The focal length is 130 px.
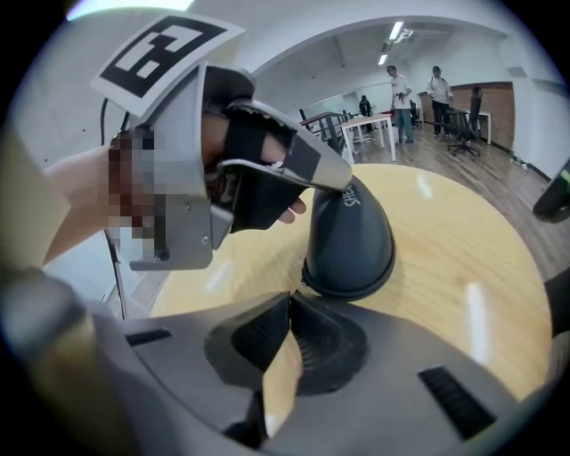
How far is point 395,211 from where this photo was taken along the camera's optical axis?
0.483 ft

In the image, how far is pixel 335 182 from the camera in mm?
108

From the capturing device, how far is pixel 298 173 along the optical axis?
0.09m

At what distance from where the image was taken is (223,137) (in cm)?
7.1

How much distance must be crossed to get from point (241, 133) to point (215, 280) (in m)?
0.19

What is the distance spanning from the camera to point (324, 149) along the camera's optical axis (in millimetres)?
95

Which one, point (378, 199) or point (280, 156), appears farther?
point (378, 199)

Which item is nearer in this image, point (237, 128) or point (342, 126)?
point (237, 128)

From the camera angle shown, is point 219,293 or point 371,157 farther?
point 371,157

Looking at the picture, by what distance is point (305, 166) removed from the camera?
3.68 inches

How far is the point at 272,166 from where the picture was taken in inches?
3.34

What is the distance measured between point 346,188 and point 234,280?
0.569 ft

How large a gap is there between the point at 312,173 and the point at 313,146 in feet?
0.07

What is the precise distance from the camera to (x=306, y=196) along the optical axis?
0.881 feet

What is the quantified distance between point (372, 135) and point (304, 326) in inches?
196.32

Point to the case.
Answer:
(349, 241)

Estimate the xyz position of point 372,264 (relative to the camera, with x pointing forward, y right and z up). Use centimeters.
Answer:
(8.9, 6.4, -2.9)

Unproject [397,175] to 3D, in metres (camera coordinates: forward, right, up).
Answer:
(0.200, 0.203, 0.091)
